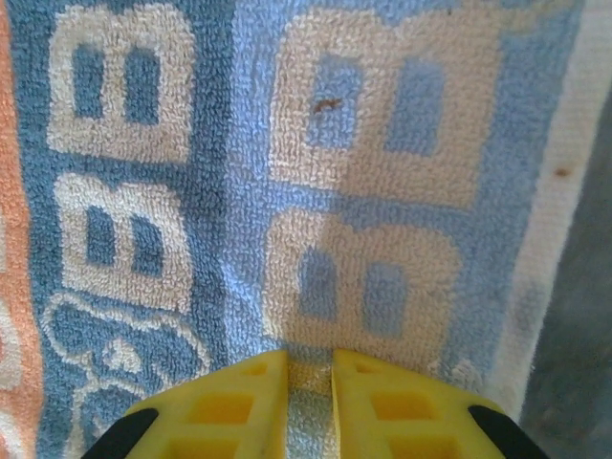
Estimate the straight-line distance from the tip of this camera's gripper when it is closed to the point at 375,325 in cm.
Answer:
2.2

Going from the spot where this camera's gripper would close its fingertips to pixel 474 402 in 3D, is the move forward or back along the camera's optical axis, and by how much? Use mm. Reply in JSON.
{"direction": "back", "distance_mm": 28}

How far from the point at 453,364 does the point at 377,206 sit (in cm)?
4.0

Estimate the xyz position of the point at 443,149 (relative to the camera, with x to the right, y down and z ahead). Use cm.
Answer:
(2.6, -1.5, 7.3)

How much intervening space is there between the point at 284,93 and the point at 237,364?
0.193ft

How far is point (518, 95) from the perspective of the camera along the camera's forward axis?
0.222 ft

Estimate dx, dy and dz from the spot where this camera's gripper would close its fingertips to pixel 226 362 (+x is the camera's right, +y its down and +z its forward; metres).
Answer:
(-0.022, 0.001, 0.004)

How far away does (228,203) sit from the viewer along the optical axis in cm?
8.8

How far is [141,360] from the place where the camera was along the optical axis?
0.106 meters

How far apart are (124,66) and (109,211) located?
0.036 meters

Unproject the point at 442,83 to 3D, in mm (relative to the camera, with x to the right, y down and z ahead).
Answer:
(25, -27, 70)

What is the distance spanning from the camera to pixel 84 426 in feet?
0.391

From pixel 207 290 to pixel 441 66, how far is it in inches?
2.84

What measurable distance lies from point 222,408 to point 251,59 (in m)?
0.071

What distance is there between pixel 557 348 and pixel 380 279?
1.58 inches

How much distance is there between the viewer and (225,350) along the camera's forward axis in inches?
3.79

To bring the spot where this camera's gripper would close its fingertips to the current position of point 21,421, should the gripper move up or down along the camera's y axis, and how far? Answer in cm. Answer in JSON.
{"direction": "down", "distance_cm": 3.3}

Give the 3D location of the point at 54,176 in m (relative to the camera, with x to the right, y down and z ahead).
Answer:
(-0.069, -0.014, 0.100)

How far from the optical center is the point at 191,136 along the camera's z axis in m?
0.086

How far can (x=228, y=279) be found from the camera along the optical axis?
0.091 m

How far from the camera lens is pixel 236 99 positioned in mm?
81

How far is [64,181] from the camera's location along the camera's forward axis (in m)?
0.100
